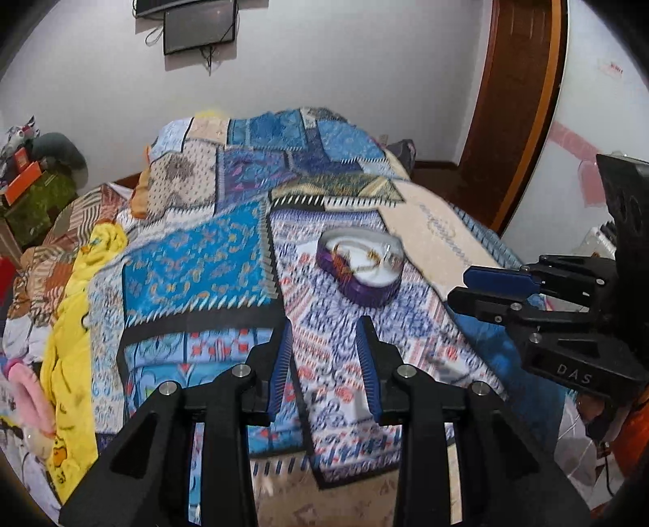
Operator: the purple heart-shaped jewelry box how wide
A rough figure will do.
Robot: 9 centimeters
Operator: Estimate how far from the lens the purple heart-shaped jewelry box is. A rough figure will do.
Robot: 26 centimeters
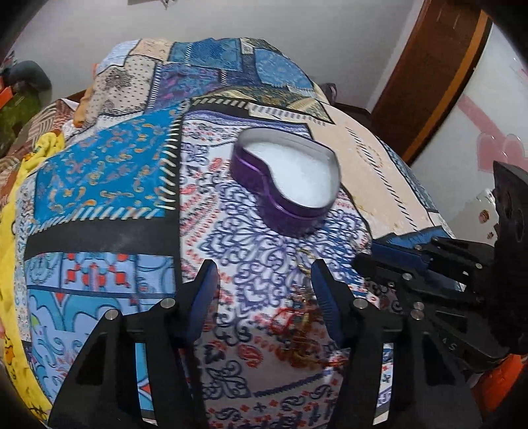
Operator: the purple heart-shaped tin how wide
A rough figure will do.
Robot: 9 centimeters
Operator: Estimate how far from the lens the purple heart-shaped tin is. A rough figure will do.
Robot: 16 centimeters
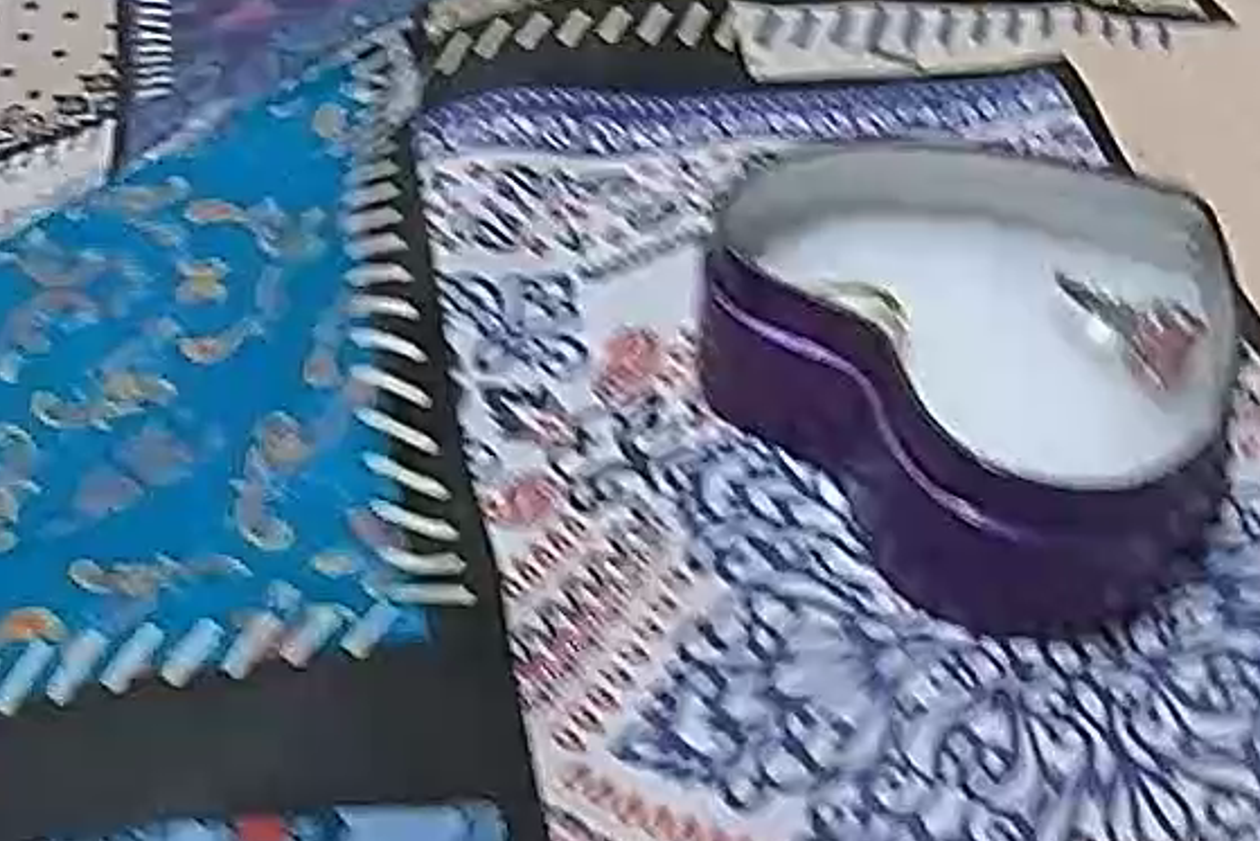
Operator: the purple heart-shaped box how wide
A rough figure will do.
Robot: 9 centimeters
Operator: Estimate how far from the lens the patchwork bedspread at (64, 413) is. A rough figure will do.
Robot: 26 centimeters
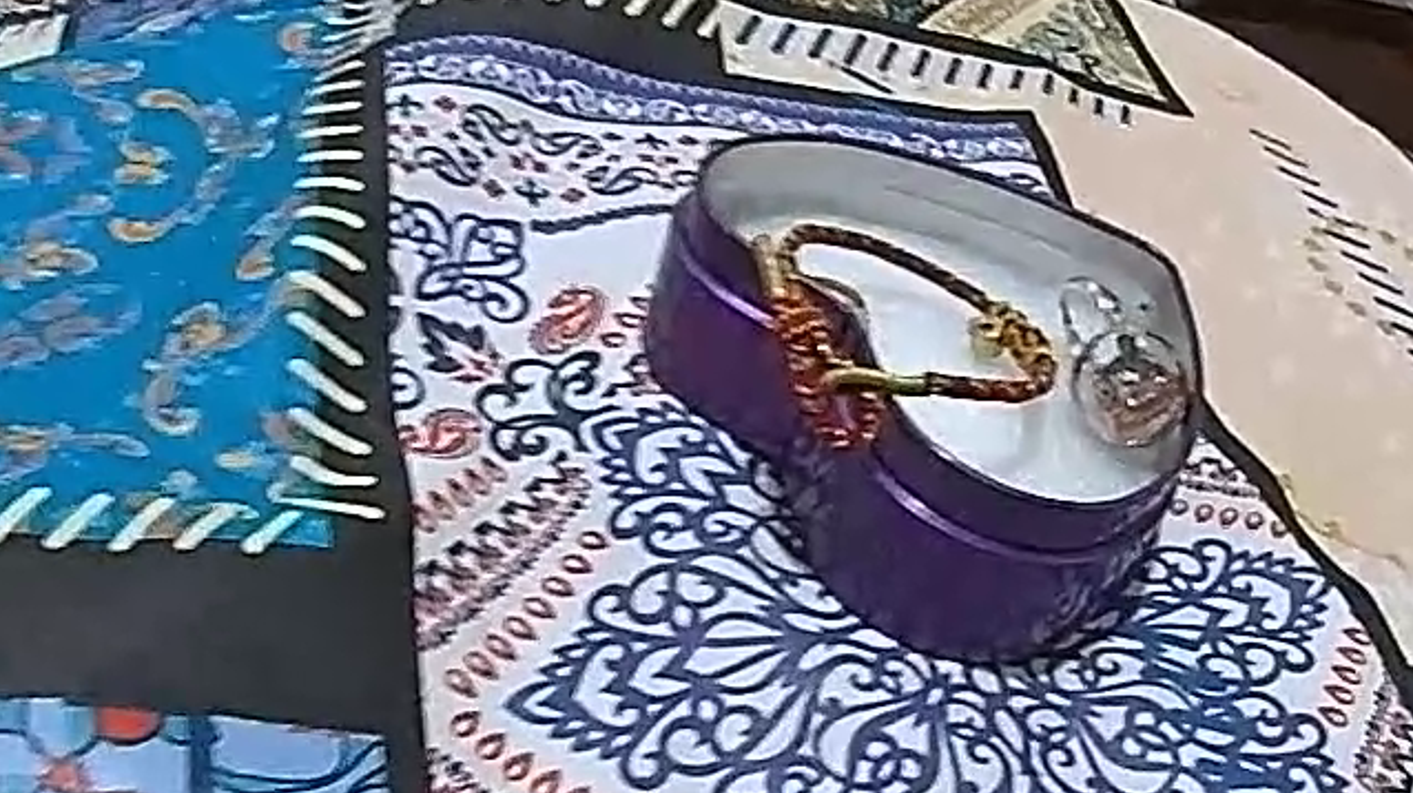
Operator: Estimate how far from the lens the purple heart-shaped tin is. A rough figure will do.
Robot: 21 centimeters
